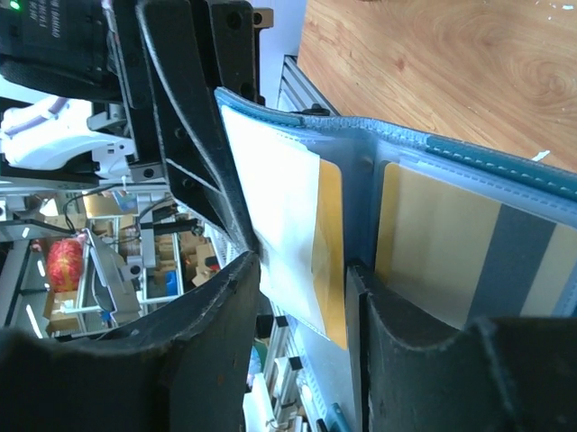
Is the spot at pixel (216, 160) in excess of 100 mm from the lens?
yes

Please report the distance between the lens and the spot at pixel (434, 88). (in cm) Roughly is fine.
38 cm

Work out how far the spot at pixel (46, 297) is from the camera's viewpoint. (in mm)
4209 mm

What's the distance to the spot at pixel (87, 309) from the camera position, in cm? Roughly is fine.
398 cm

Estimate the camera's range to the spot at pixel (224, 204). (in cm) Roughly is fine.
19 cm

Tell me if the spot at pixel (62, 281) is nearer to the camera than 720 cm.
yes

